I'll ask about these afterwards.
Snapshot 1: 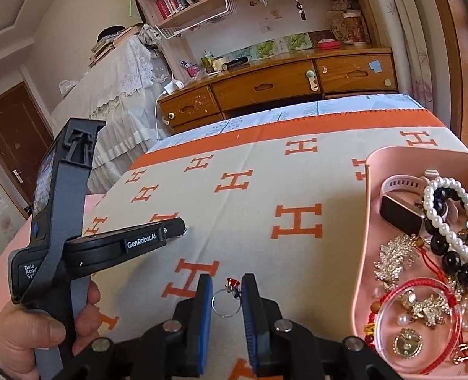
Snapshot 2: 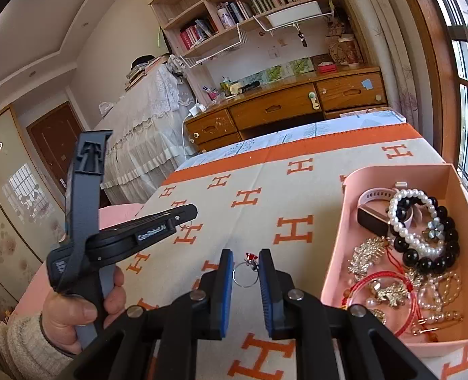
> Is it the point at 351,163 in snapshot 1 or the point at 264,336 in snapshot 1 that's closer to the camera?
point at 264,336 in snapshot 1
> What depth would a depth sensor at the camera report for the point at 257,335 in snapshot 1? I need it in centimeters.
7.0
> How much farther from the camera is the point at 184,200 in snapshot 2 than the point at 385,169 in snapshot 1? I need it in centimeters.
26.5
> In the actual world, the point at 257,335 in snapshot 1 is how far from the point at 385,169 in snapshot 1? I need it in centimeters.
17.6
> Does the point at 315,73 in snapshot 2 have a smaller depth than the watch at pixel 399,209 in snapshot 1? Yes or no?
No.
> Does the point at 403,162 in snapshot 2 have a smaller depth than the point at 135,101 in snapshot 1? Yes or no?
Yes.
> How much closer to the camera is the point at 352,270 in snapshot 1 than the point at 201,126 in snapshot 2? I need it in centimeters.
109.8
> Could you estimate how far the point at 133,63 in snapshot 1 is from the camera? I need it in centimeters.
119.5
